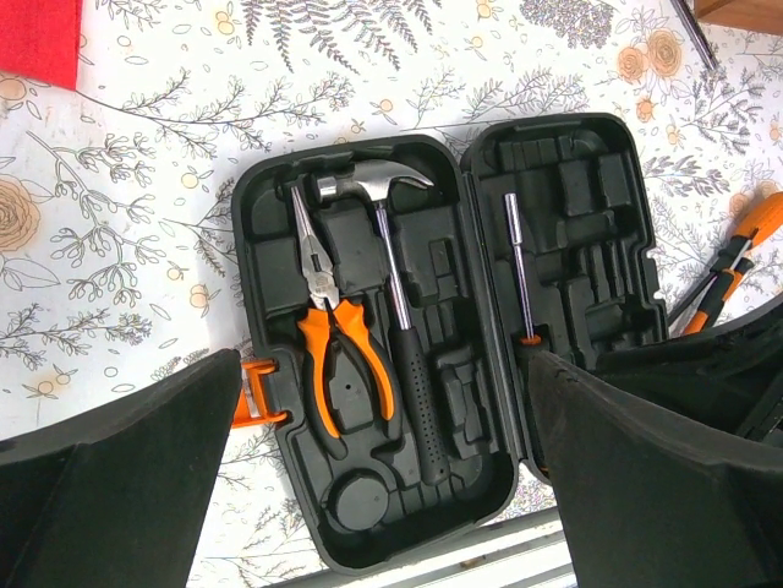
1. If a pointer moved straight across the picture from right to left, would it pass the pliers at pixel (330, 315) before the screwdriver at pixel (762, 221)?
No
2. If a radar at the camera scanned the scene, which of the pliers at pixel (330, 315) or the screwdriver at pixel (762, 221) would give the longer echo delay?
The screwdriver
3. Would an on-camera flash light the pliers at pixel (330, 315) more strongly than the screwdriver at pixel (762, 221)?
Yes
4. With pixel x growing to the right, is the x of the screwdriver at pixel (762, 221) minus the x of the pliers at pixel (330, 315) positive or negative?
Positive
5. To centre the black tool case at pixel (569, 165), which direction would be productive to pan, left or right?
Right
